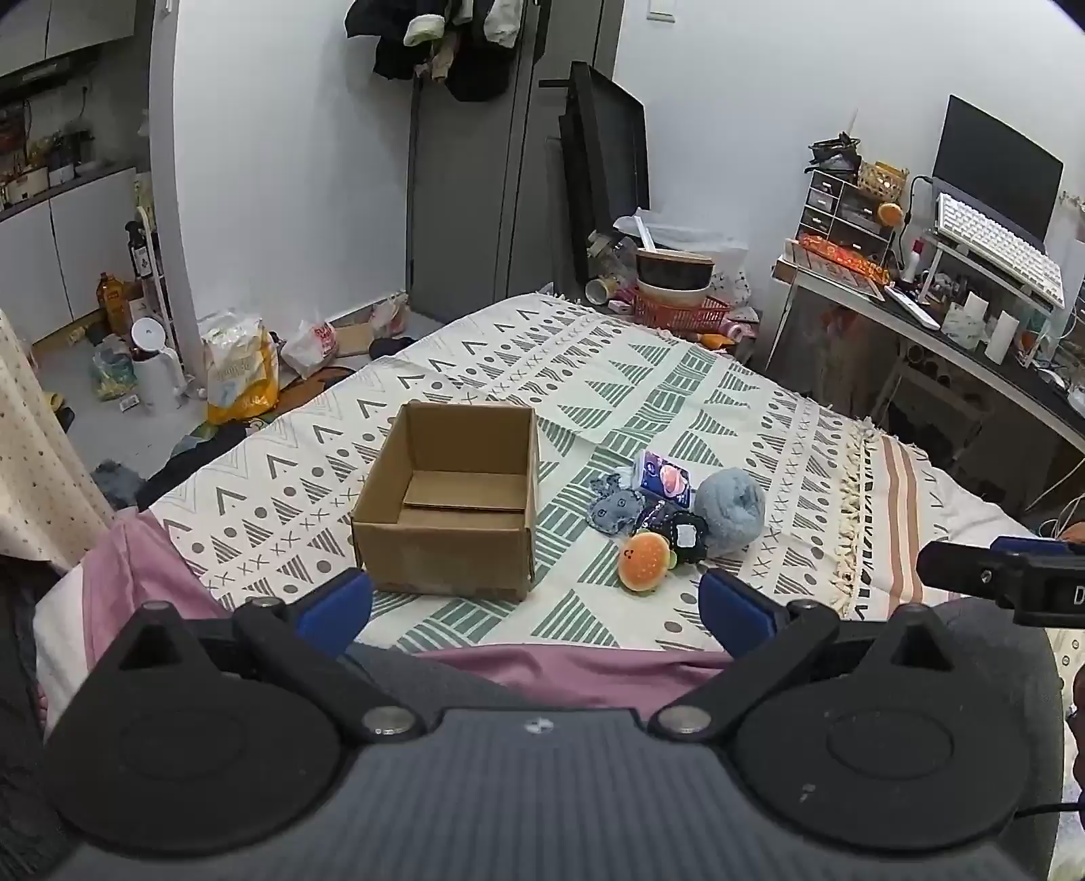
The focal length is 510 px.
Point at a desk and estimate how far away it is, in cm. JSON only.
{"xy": [921, 330], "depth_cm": 65.5}
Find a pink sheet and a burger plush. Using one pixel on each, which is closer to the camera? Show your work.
Pink sheet: at (570, 668), depth ≈ 38.9 cm
Burger plush: at (645, 561), depth ≈ 46.5 cm
Compare the depths: 38.9 < 46.5
Closer: pink sheet
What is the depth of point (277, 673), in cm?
7.0
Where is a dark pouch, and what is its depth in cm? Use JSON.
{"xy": [685, 536], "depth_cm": 48.7}
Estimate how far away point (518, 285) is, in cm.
165.2
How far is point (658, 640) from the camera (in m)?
0.430
